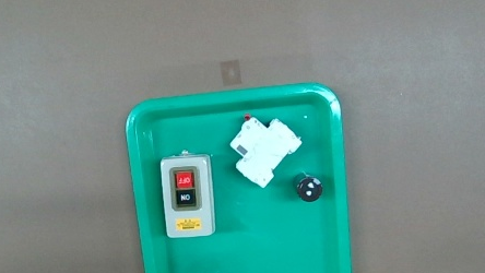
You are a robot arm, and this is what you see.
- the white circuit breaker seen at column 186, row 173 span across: 60mm
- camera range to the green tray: 565mm
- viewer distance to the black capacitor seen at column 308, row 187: 501mm
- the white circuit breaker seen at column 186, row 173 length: 100mm
